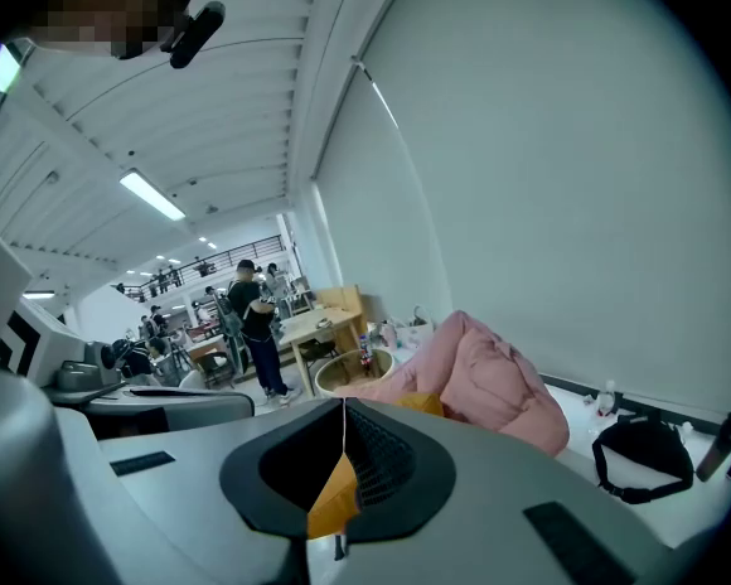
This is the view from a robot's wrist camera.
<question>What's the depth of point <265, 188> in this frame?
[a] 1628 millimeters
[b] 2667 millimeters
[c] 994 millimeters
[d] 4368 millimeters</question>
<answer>b</answer>
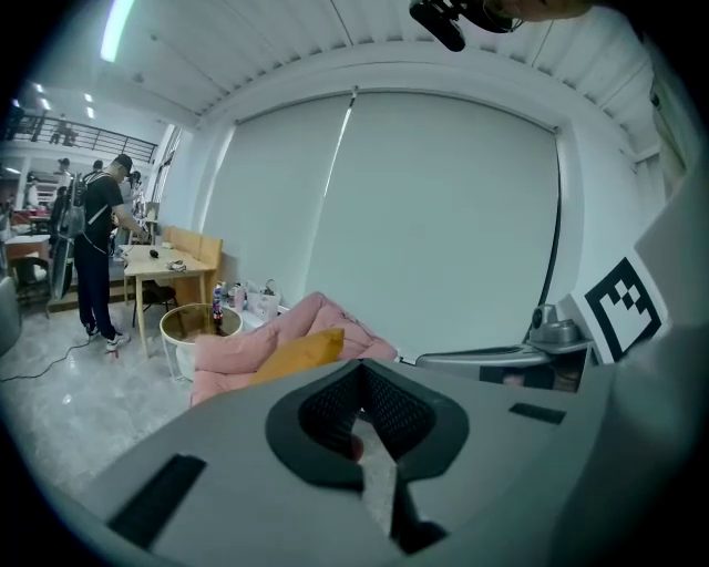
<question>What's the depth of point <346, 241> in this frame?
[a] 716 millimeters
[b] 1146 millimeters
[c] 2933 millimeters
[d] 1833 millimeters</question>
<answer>b</answer>
